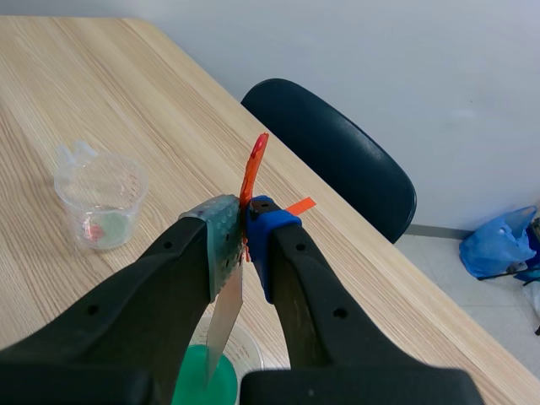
[request] Is the surface at (x=354, y=29) nearer to the camera than the surface at (x=123, y=197), or the other way round?
[reply] the surface at (x=123, y=197)
[request] From this vantage point, how far off is the surface at (x=305, y=82)?
[reply] 40.0 in
[request] The surface at (x=486, y=72) or the surface at (x=383, y=296), which one's closer?
[reply] the surface at (x=383, y=296)
[request] Which object, the surface at (x=233, y=115) or the surface at (x=510, y=311), has more distance to the camera?
[reply] the surface at (x=510, y=311)
